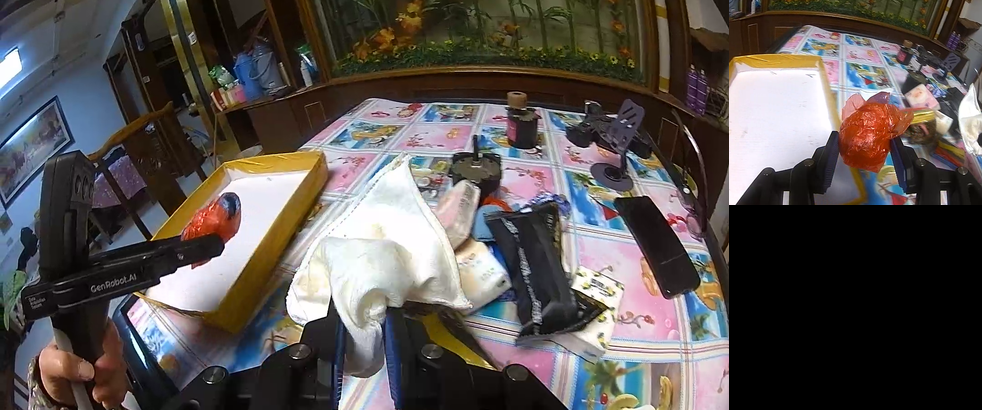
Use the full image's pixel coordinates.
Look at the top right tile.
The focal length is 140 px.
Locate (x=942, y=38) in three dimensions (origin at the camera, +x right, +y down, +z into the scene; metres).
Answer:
(1.077, -0.809, 1.433)

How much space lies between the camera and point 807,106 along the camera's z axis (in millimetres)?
263

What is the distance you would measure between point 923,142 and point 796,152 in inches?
8.87

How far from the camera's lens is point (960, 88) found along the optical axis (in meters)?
0.509

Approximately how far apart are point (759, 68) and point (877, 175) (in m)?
0.340

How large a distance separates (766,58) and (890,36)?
1318mm

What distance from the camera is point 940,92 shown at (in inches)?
14.57

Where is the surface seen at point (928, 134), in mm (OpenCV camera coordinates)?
(133, 61, 235)

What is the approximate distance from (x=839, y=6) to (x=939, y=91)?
1261mm

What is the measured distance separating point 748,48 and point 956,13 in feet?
7.739

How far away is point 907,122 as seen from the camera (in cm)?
11.7

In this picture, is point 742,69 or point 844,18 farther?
point 844,18

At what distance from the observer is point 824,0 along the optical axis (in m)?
1.088

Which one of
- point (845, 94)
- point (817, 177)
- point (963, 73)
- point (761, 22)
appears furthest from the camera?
point (963, 73)

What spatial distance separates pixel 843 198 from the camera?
0.159m

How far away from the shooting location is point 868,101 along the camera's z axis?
0.125 meters

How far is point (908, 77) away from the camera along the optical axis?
344mm

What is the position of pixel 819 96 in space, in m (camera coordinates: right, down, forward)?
(-0.075, -0.011, 0.290)

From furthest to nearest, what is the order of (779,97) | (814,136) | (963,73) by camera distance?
1. (963,73)
2. (779,97)
3. (814,136)

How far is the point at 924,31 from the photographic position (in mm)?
1329

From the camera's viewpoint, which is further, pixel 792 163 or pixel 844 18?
pixel 844 18

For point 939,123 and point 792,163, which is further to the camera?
point 939,123

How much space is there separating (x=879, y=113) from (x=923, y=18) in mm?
1672
